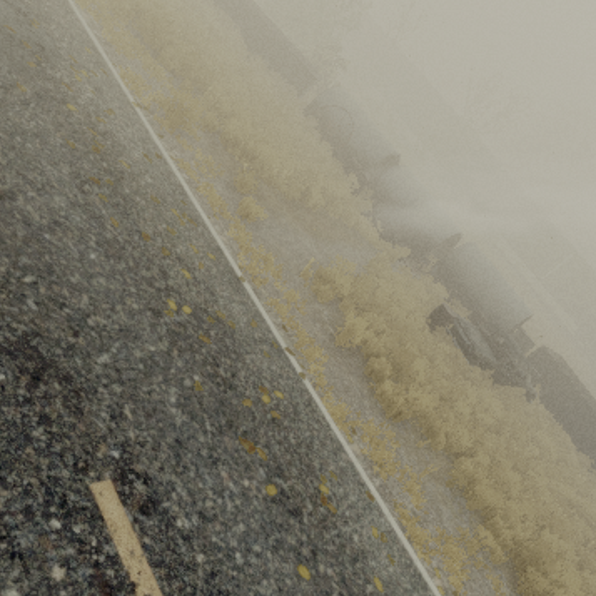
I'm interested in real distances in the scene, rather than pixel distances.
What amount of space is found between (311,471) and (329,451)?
25.4 inches

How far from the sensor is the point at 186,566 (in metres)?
4.06

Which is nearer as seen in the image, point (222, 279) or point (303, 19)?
point (222, 279)

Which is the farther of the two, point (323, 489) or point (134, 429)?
point (323, 489)

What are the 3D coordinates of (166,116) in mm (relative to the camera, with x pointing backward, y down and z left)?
(-10709, -3403, 2400)

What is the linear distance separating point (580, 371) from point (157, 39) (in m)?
31.8

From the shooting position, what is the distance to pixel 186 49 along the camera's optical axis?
1316 cm

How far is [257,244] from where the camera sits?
9.95 m

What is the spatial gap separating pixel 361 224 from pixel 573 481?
981cm

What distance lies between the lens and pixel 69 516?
376cm

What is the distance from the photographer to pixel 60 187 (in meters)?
6.38

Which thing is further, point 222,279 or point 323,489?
point 222,279

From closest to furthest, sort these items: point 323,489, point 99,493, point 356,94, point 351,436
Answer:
point 99,493 → point 323,489 → point 351,436 → point 356,94

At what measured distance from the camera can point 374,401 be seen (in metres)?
8.93

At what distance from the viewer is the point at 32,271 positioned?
16.9 feet

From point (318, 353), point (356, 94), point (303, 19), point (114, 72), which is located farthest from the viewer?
point (356, 94)

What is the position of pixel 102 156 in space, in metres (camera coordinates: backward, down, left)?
(-7.61, -1.86, 2.52)

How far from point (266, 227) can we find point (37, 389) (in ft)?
22.8

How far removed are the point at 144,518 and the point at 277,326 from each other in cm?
439

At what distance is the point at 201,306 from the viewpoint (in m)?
6.76
